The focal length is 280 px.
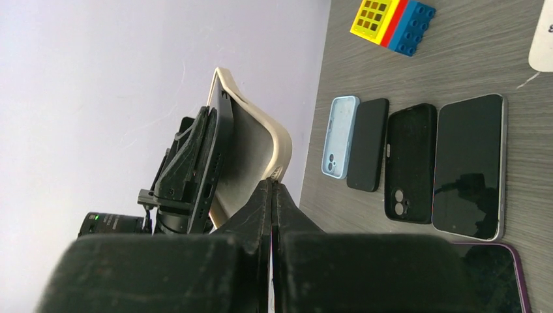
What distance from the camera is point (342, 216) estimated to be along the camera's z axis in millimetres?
506

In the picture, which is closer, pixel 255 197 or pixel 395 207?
pixel 255 197

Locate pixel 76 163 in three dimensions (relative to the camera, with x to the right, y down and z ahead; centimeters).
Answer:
(-41.5, 1.2, 57.5)

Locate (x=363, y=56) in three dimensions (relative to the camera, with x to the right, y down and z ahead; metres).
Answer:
(0.153, -0.181, 0.503)

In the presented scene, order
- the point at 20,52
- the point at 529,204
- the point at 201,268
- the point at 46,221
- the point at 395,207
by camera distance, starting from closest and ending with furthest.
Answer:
the point at 201,268 < the point at 529,204 < the point at 395,207 < the point at 20,52 < the point at 46,221

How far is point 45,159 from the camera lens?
0.556m

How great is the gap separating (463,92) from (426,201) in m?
0.132

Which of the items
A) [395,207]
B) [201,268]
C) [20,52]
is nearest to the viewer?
[201,268]

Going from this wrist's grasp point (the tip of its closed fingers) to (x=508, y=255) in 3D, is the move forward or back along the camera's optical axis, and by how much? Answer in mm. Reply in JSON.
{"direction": "forward", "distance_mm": 101}

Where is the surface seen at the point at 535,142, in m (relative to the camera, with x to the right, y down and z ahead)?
(0.227, -0.013, 0.246)

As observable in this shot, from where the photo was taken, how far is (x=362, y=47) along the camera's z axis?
50.9 centimetres

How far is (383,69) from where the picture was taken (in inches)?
17.66

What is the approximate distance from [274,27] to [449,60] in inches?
17.87

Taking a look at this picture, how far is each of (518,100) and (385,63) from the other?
21.2 cm

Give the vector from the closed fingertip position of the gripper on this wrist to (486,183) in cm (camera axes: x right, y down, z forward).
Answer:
(20.8, 0.9, 12.5)

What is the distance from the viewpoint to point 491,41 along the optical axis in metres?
0.293

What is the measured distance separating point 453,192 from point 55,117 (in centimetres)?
68.9

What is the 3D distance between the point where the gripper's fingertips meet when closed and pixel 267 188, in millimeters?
18

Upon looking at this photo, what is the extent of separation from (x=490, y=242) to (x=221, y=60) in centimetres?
59.3

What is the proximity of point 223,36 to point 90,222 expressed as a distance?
50.9cm

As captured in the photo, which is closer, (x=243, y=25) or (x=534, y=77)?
(x=534, y=77)

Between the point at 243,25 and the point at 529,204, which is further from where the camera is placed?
the point at 243,25

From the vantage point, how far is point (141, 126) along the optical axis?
60.9cm

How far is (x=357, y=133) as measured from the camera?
482mm

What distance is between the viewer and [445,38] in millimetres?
346

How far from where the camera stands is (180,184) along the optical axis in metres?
0.218

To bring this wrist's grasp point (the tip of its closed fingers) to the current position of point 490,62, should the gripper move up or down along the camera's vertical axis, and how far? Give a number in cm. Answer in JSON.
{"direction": "up", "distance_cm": 11.5}
